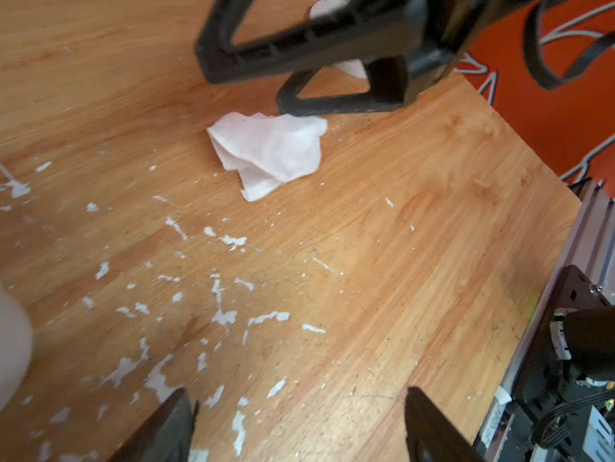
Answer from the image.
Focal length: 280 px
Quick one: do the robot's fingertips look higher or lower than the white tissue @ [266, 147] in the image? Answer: lower
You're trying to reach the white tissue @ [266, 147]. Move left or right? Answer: left
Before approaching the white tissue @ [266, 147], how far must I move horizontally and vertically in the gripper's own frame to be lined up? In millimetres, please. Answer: left by 24, up by 54
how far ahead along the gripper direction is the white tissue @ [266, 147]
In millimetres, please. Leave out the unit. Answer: 148
